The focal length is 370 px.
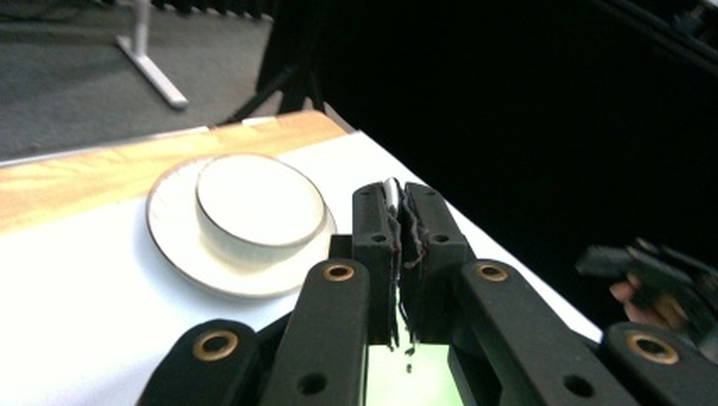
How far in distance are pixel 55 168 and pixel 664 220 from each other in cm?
128.9

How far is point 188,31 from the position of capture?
198.0 cm

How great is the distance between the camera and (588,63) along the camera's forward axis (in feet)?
3.213

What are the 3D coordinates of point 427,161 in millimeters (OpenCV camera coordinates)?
(255, -156, 1373)

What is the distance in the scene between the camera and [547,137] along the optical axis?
1.101 meters

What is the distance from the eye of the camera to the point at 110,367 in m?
0.251

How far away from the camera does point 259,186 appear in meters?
0.369

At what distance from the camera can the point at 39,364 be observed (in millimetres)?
237

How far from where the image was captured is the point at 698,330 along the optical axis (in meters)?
0.281

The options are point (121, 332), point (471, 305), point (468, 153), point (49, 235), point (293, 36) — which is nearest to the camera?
point (471, 305)

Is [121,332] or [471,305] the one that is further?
[121,332]

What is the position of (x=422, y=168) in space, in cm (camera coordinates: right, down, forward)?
(24.0, -13.3, 139.4)

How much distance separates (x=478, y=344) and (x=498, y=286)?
12mm

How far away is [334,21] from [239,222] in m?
1.328

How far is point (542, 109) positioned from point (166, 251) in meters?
1.101

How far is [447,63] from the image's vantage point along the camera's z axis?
1.218 metres

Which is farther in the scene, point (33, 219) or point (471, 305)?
point (33, 219)
